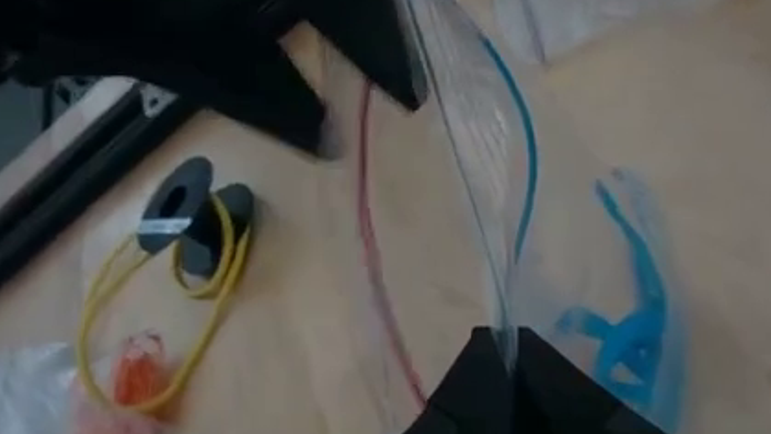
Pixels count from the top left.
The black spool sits 30.1 cm from the gripper's fingertips.
